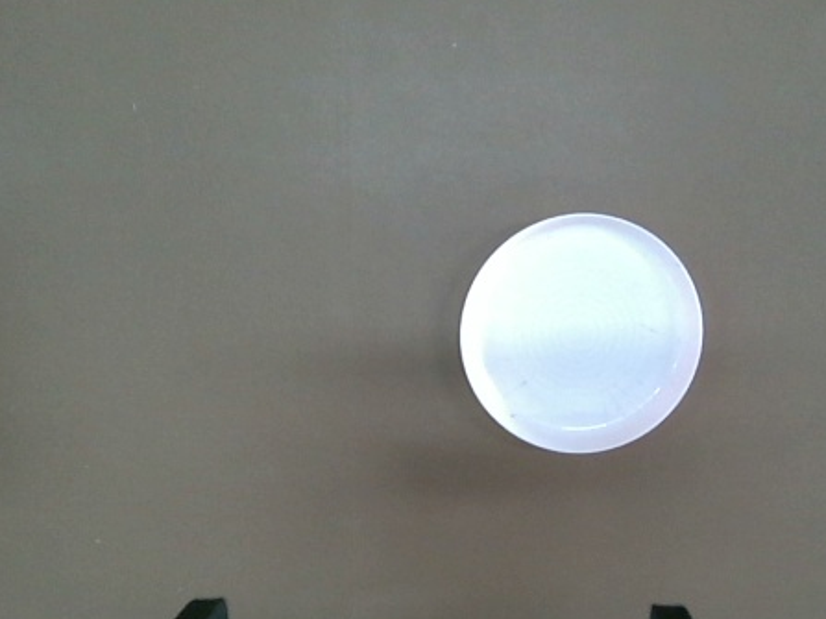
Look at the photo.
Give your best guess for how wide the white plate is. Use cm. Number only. 18.4
